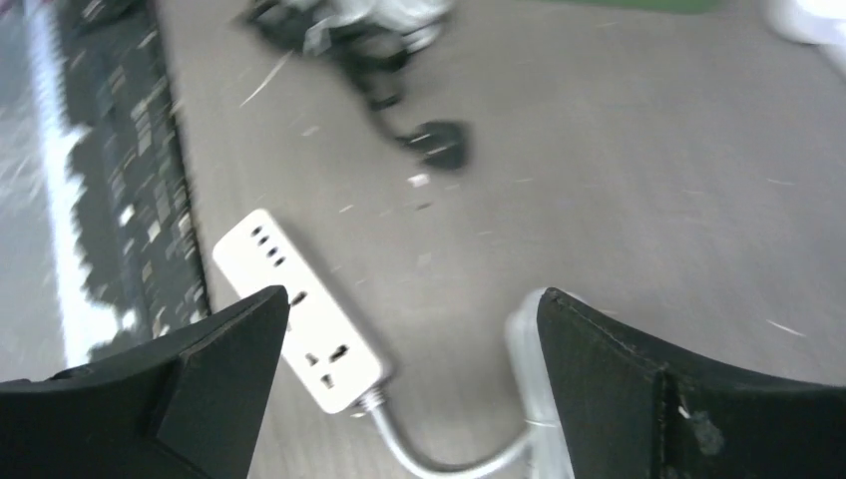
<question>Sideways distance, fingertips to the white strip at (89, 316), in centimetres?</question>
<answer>left by 27.3cm</answer>
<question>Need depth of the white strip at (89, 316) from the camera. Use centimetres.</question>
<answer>35.9cm</answer>
